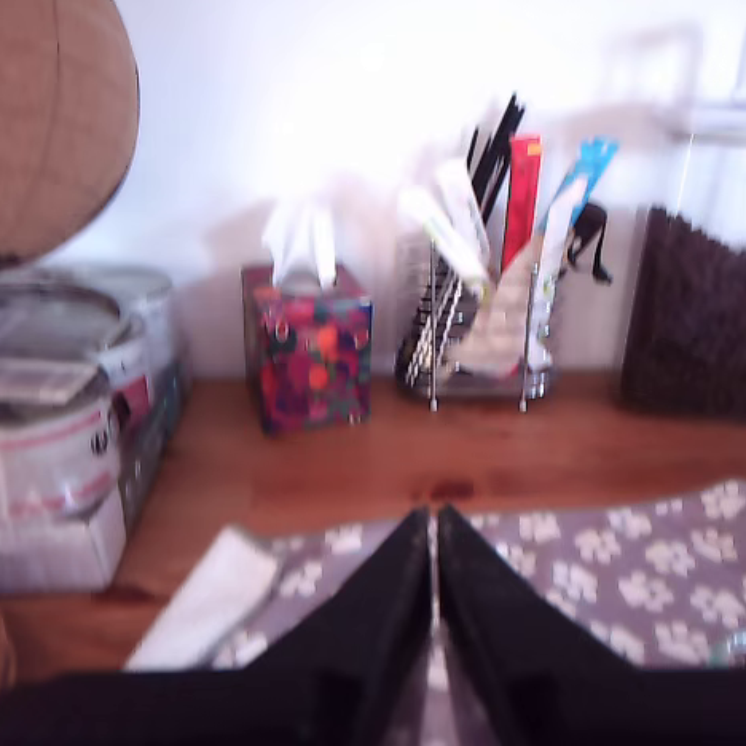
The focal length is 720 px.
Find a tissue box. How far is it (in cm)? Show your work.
Pixel: (310, 356)
Edges: (308, 271), (308, 427)
Span in pixels = 427 - 271 = 156 px
True span ≈ 13.9 cm
Depth = focal length × true span / span in pixels = 720 × 13.9 / 156 = 64.2 cm
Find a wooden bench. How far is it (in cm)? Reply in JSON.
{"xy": [525, 450], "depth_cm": 61.9}
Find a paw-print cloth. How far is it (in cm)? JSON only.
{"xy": [716, 539], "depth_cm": 51.1}
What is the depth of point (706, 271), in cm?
63.3
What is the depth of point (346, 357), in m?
0.619
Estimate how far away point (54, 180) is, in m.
0.438
